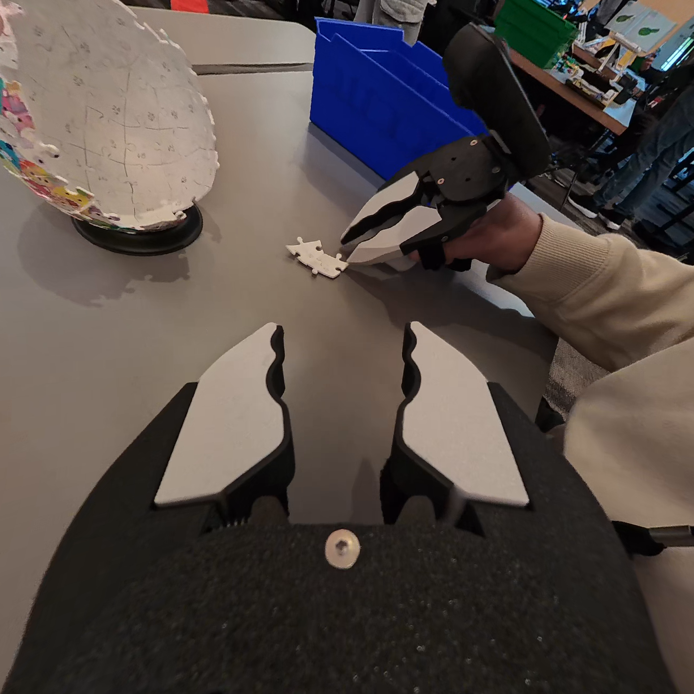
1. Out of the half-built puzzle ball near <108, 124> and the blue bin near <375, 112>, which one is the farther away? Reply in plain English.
The blue bin is more distant.
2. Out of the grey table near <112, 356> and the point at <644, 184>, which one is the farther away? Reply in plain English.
The point at <644, 184> is more distant.
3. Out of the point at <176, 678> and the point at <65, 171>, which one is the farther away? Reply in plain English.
The point at <65, 171> is more distant.
